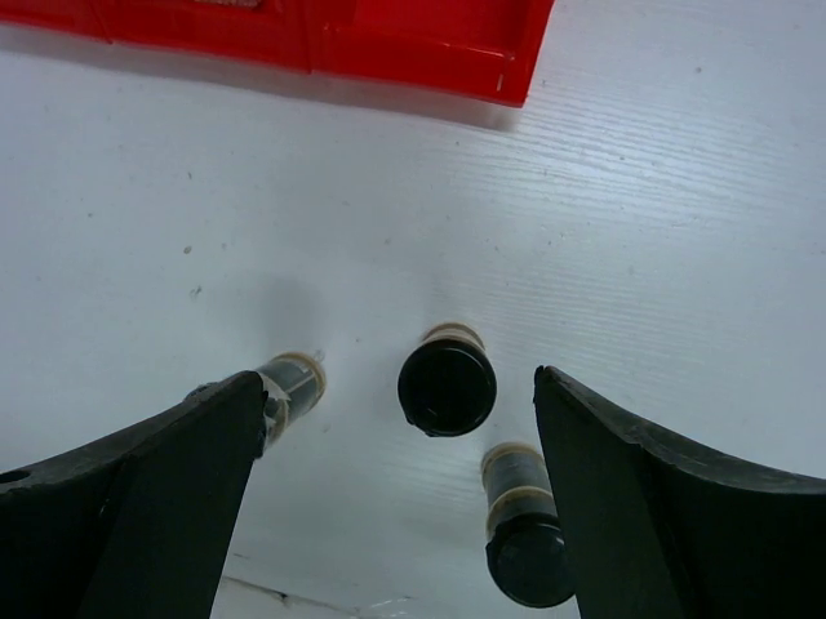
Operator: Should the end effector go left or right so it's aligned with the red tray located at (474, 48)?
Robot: Right
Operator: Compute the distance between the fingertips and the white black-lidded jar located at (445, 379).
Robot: 5.8 centimeters
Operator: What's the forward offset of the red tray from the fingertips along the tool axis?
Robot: 18.6 centimeters
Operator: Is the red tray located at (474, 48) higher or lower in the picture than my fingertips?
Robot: Higher
